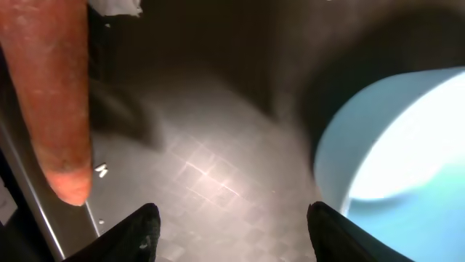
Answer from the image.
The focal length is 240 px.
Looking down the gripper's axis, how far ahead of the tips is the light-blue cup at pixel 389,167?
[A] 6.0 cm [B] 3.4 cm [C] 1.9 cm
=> [A] 6.0 cm
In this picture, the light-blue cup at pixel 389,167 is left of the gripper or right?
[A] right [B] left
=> [A] right
